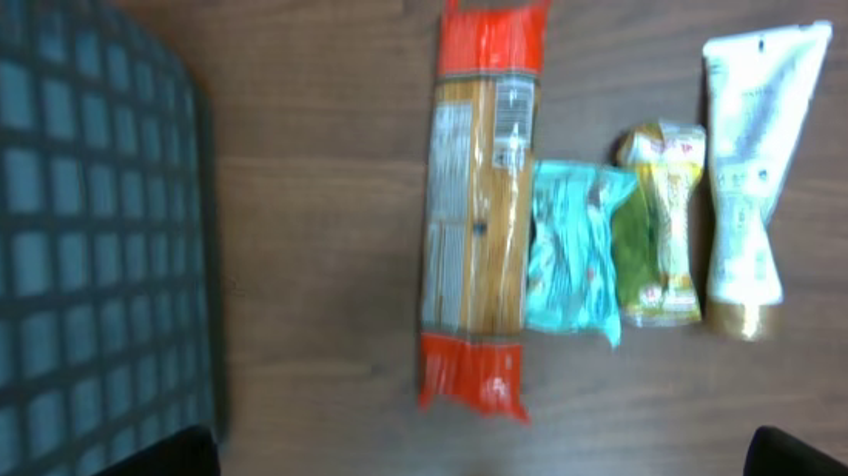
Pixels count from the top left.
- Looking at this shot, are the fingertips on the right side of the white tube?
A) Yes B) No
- B) No
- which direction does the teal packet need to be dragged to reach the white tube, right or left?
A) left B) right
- B) right
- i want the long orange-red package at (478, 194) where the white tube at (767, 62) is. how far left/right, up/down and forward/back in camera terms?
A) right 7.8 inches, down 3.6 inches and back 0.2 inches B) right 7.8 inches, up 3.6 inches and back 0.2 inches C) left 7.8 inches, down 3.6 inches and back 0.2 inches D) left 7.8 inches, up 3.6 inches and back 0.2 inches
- B) right 7.8 inches, up 3.6 inches and back 0.2 inches
